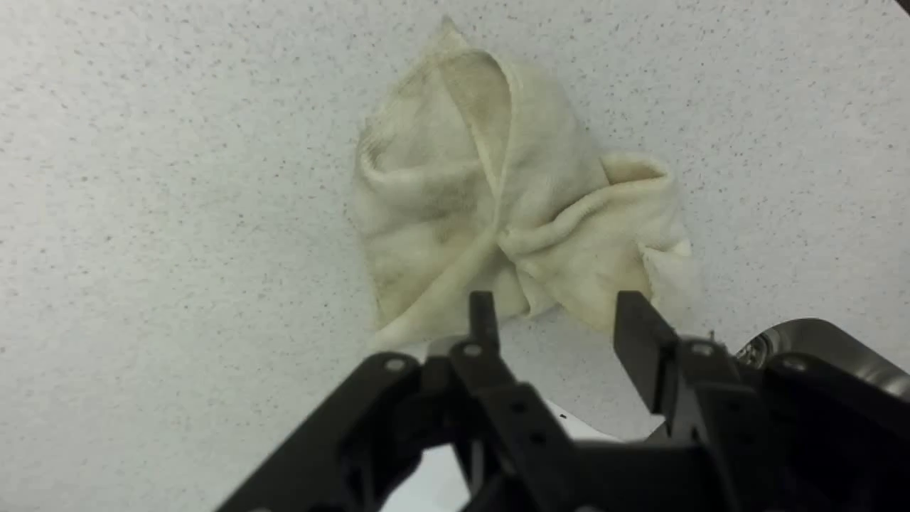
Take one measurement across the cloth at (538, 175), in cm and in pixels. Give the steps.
Real span: about 16.7 cm
Endpoints: (354, 188), (666, 167)
Apparent span = sqrt((666 - 354)^2 + (188 - 167)^2) = 313 px
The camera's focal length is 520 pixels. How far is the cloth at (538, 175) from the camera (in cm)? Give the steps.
Distance = focal length * real span / apparent span = 520 * 16.7 / 313 = 27.7 cm
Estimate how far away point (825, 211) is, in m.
0.325
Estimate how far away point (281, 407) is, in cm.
35.9
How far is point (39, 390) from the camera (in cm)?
33.4
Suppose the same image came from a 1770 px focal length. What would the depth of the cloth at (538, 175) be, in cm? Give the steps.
Distance = focal length * real span / apparent span = 1770 * 16.7 / 313 = 94.4 cm
